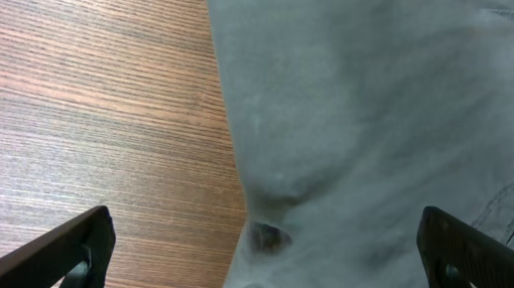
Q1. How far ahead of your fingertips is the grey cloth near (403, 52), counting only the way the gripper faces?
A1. 4.8 inches.

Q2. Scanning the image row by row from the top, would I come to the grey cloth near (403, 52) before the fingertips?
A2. Yes.

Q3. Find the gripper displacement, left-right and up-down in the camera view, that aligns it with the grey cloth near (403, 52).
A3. 3.3 inches to the right, 0.6 inches up.

